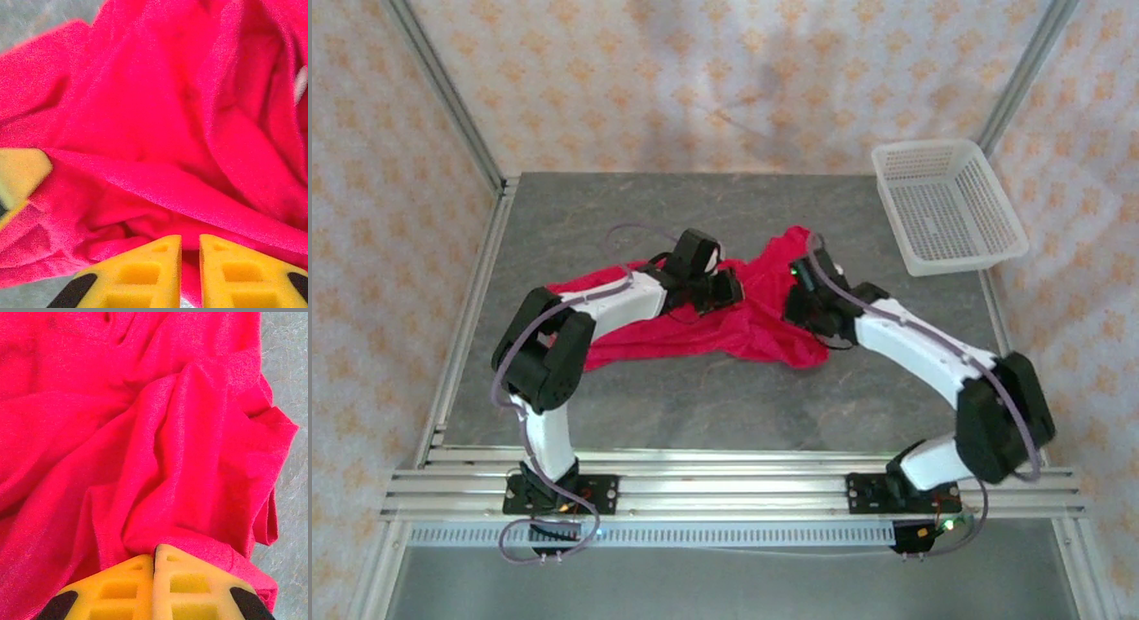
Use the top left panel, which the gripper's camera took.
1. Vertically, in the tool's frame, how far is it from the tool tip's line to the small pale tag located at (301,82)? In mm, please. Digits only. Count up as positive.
44
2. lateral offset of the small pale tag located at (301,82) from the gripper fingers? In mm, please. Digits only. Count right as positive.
67
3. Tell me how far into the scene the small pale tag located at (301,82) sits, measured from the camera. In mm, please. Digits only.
151
